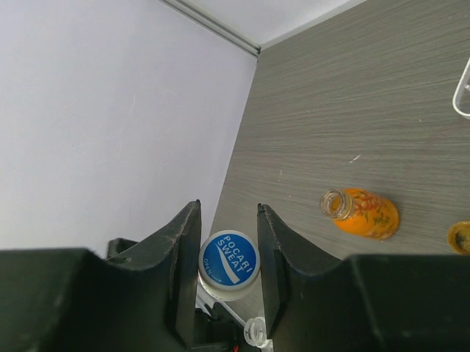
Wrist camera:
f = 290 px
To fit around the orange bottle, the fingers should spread six centimetres.
